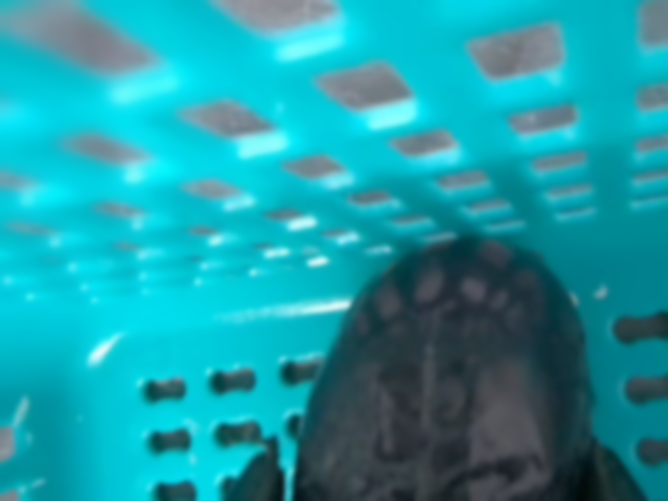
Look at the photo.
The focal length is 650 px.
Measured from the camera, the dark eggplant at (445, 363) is 8.1 centimetres away.
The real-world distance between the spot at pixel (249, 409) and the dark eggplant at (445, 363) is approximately 6.1 centimetres.
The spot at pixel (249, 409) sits 13.3 centimetres from the camera.
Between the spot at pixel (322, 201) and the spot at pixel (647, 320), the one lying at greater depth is the spot at pixel (647, 320).
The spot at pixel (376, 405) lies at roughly 8.3 centimetres from the camera.
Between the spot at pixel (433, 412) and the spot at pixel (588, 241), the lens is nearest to the spot at pixel (433, 412).
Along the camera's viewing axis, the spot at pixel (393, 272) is 9.1 centimetres out.
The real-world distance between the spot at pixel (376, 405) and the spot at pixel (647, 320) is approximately 5.1 centimetres.
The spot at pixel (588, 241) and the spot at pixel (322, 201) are 5.1 centimetres apart.
